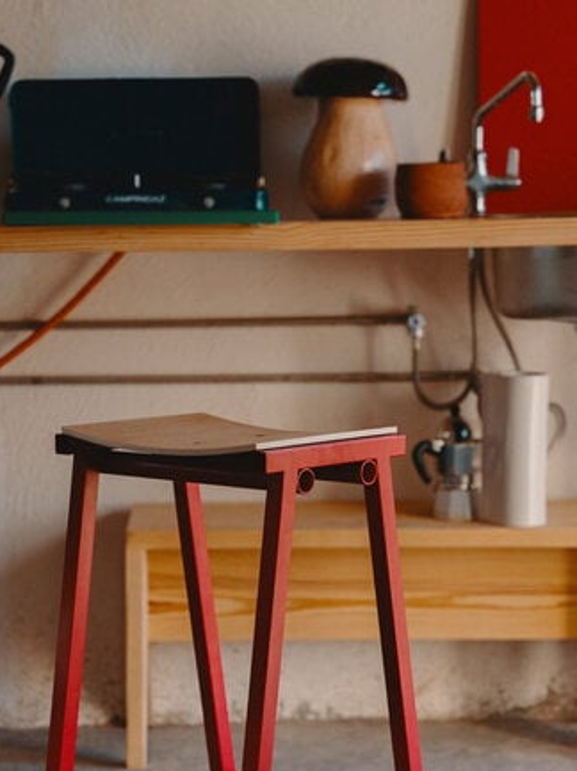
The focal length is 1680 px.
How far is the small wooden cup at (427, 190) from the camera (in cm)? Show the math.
Endpoints: (394, 189), (467, 189)
Actual size ≈ 14.1 cm
Size in pixels = 467 - 394 = 73 px
Distance = focal length · actual size / size in pixels = 1680 · 14.1 / 73 = 324.5 cm
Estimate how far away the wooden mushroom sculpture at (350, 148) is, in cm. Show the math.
Endpoints: (350, 57), (350, 219)
Actual size ≈ 32.1 cm
Size in pixels = 219 - 57 = 162 px
Distance = focal length · actual size / size in pixels = 1680 · 32.1 / 162 = 332.9 cm
